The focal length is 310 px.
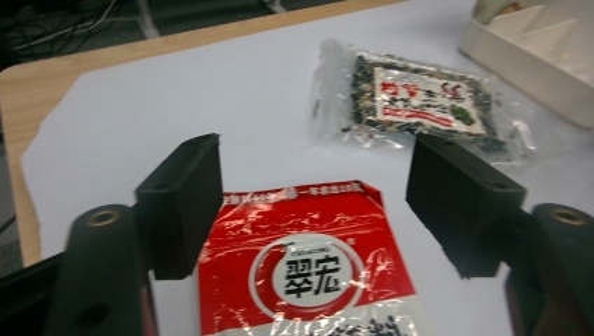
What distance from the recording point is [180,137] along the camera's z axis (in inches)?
11.80

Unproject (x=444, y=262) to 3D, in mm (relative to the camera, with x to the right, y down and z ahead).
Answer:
(122, 77, 249)

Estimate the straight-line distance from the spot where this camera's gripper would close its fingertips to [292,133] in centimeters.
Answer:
21.6

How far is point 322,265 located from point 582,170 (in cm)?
32.5

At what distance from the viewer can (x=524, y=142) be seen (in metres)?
0.336

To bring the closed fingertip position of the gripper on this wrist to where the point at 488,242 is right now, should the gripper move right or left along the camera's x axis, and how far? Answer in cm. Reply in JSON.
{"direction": "right", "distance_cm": 4.5}

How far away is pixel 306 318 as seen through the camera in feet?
0.675

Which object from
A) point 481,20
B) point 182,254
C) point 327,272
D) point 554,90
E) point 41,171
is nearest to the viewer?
point 182,254

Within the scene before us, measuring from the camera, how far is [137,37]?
156.2cm

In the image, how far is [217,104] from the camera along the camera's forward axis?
1.103ft

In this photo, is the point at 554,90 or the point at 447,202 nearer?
the point at 447,202

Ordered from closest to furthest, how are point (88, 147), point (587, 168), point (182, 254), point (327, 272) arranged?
point (182, 254)
point (327, 272)
point (88, 147)
point (587, 168)

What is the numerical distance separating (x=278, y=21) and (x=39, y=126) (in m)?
0.349

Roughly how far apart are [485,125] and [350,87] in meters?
0.156

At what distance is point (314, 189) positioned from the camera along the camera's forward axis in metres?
0.262

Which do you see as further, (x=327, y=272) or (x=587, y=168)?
(x=587, y=168)

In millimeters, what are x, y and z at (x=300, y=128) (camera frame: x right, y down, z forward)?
(4, -43, 327)

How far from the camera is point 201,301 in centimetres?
20.2

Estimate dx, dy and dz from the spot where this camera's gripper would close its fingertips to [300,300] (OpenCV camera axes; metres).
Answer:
(-0.002, 0.097, 0.105)

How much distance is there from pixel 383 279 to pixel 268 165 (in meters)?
0.141

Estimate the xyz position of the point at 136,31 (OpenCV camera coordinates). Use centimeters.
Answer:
(-84.6, -72.3, 159.1)

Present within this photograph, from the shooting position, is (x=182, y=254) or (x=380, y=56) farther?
(x=380, y=56)

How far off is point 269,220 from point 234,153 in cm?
8.7

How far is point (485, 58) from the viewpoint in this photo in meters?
0.436

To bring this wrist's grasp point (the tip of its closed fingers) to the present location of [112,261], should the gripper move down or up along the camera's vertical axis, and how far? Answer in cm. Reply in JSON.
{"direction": "down", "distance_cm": 2.3}

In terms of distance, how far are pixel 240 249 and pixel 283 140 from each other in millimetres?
128

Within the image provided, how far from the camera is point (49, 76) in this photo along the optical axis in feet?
1.184
